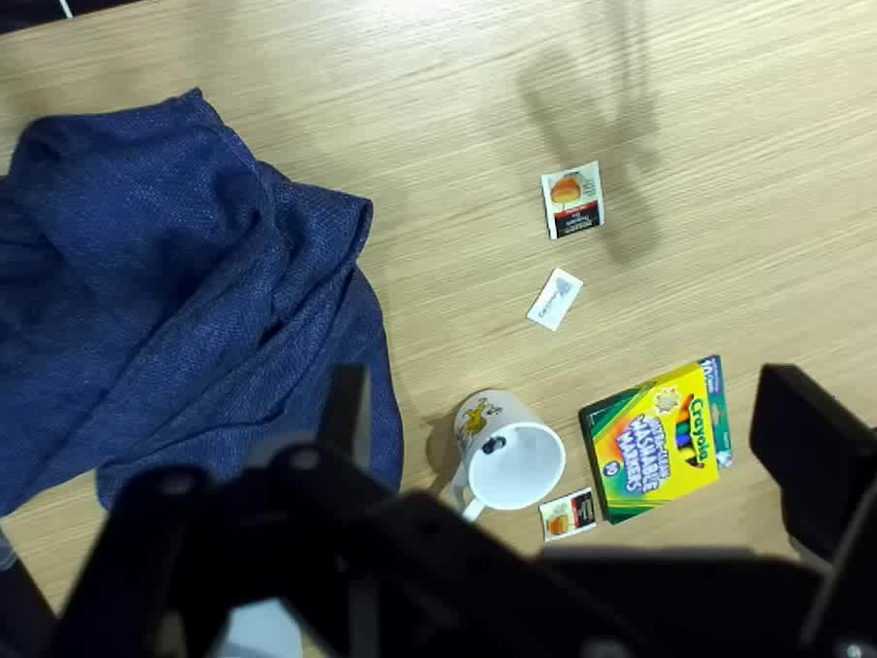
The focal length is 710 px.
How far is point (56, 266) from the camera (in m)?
0.54
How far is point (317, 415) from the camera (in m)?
0.67
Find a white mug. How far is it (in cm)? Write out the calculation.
Location: (512, 452)
Edges: (507, 391), (511, 509)
Size in the image = √((511 - 507)² + (509 - 391)²) = 118 px
Real size ≈ 11.4 cm
Depth = focal length × real size / size in the image = 710 × 11.4 / 118 = 68.6 cm
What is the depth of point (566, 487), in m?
0.82
